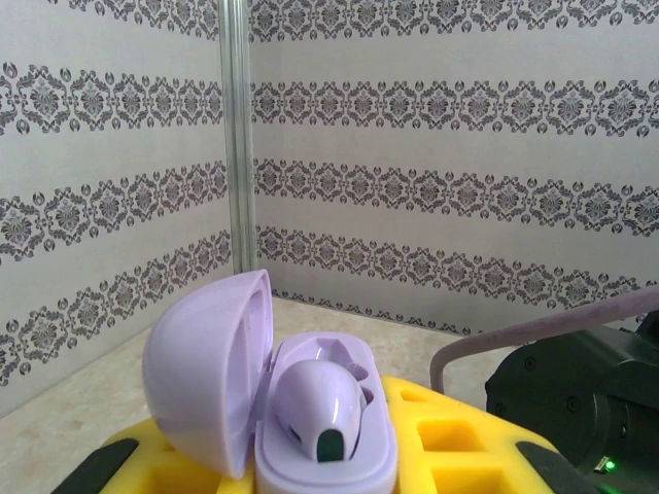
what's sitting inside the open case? a lilac earbud
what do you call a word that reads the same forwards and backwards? a word like that is called a palindrome.
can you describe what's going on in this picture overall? an open lilac earbud case is right up front, between the yellow and black fingers of a gripper. behind it is a pale, marbled-looking surface and two walls with rows of dark ornate patterns. a dark rounded piece of equipment with a small green light sits at the lower right.
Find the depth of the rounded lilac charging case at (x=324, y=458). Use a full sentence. The camera sees the rounded lilac charging case at (x=324, y=458) at a depth of 6.1 cm.
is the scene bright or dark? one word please bright
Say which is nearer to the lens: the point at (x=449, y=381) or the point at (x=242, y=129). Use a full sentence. Between the point at (x=242, y=129) and the point at (x=449, y=381), the nearer to the camera turns out to be the point at (x=449, y=381).
